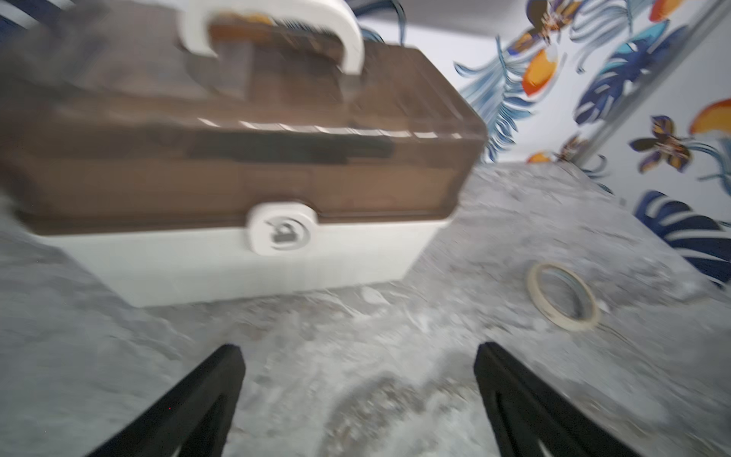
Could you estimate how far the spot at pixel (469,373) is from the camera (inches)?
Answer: That's 11.2 in.
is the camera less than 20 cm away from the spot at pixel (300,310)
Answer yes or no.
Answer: No.
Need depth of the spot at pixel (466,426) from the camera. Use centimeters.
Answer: 25.3 cm.
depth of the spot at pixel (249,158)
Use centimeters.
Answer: I'd say 15.9 cm.
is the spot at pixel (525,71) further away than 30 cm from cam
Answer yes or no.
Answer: Yes.
